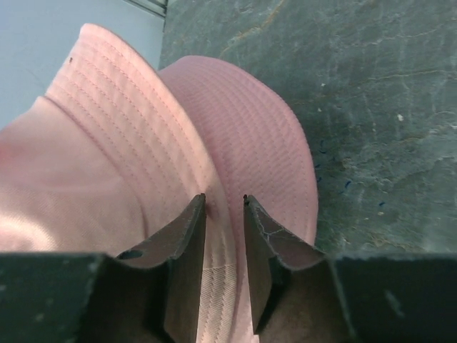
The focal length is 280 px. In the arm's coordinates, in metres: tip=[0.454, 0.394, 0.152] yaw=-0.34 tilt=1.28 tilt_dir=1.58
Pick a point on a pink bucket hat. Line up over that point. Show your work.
Pink bucket hat: pixel (111, 153)
Spot straight below the gripper: (348, 215)
Error right in the image ≈ -0.025 m
Error up in the image ≈ 0.024 m
Image right, in the arm's axes = (cos(yaw), sin(yaw)) = (cos(-0.34), sin(-0.34)) = (0.943, -0.333)
Image up, in the arm's axes = (-sin(yaw), cos(yaw)) = (0.333, 0.943)
Move = error right × image right + error up × image up = -0.025 × (0.943, -0.333) + 0.024 × (0.333, 0.943) = (-0.016, 0.031) m
Target = tip + move = (0.454, 0.394) + (-0.016, 0.031) = (0.438, 0.425) m
Length of the move = √((-0.016)² + 0.031²) = 0.035 m
Already lined up (within 0.02 m)? 0.035 ≥ 0.02, so no
